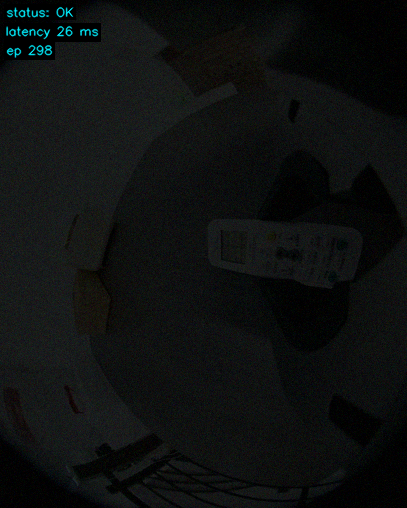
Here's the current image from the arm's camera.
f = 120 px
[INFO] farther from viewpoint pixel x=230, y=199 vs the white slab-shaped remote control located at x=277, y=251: Pixel x=230, y=199
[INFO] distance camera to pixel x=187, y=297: 5.7 inches
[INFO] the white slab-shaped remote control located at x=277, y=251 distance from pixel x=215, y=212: 3.8 inches
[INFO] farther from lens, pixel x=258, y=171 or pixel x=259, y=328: Pixel x=258, y=171
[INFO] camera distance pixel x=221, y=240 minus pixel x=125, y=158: -14.6 inches
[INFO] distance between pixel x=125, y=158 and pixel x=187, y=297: 29.7 inches
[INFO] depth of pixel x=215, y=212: 6.1 inches
